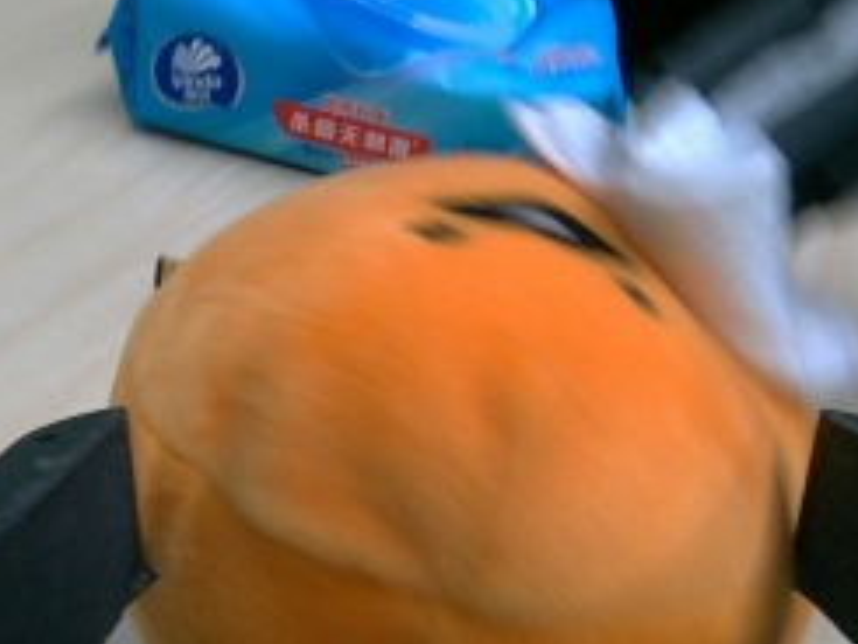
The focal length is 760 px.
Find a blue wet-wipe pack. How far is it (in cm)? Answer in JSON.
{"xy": [323, 71], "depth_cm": 27.8}
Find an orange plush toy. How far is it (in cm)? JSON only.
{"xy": [474, 463], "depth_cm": 7.3}
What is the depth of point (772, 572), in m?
0.084
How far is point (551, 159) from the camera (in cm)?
11.7
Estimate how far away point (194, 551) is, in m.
0.083
